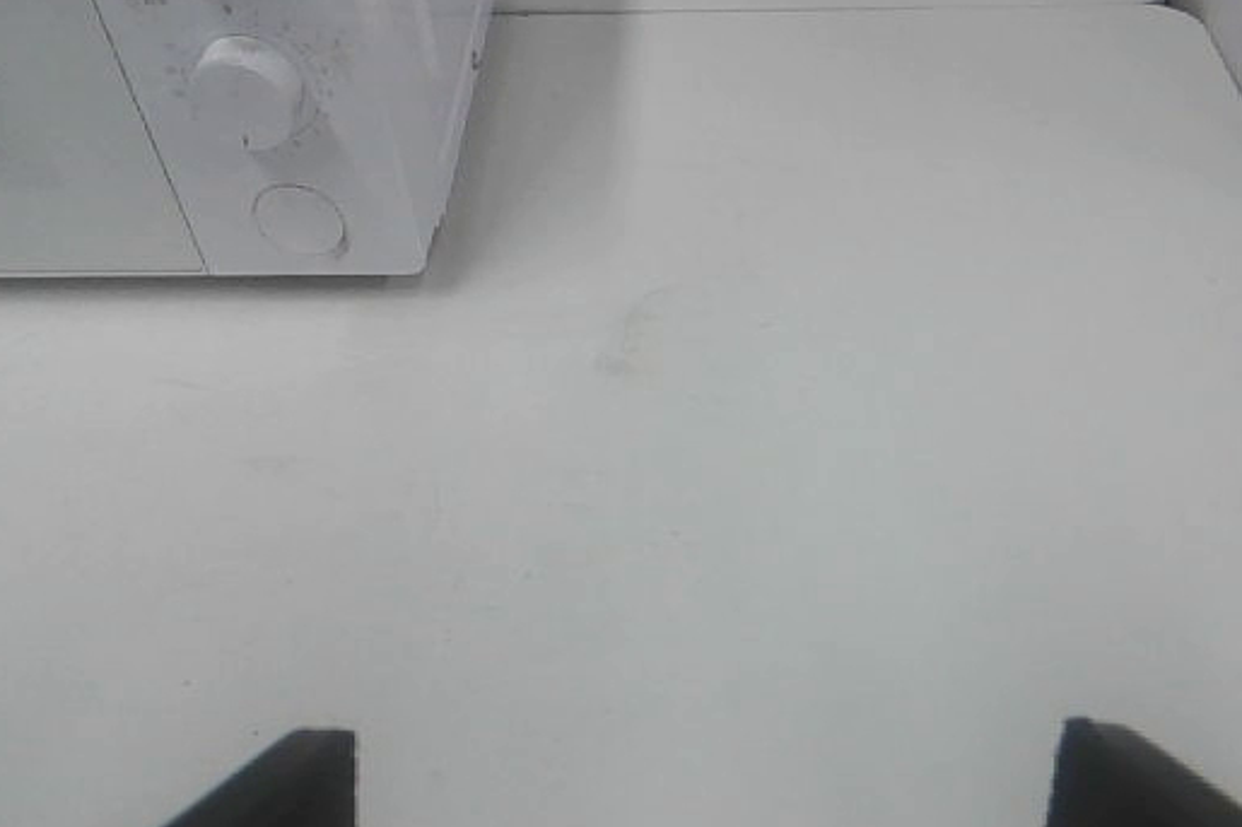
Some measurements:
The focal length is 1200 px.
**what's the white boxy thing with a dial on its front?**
looks like a microwave

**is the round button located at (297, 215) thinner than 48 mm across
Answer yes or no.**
Yes

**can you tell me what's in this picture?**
part of a white microwave sits on a mostly bare, slightly smudged white surface, with two dark gripper fingers poking in at the bottom.

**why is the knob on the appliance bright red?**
it's not red, it's white

